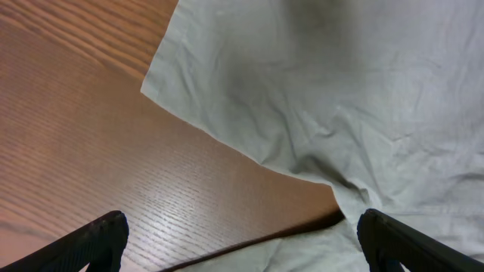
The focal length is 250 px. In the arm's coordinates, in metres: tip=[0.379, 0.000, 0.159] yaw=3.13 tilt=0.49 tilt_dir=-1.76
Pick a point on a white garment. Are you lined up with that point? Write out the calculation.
White garment: pixel (331, 84)
Spot straight below the gripper: (228, 171)
Offset right in the picture ≈ 0.114 m
Offset up in the picture ≈ 0.097 m
Picture right, in the arm's axes = (cos(yaw), sin(yaw)) = (cos(3.13), sin(3.13)) = (-1.000, 0.012)
Picture up, in the arm's axes = (-sin(yaw), cos(yaw)) = (-0.012, -1.000)
Move = offset right * picture right + offset up * picture up = 0.114 * (-1.000, 0.012) + 0.097 * (-0.012, -1.000) = (-0.115, -0.096) m
Target = tip + move = (0.379, 0.000) + (-0.115, -0.096) = (0.264, -0.096) m
Distance to move = sqrt((-0.115)^2 + (-0.096)^2) = 0.150 m
Lined up (within 0.02 m)? 0.150 >= 0.02, so no
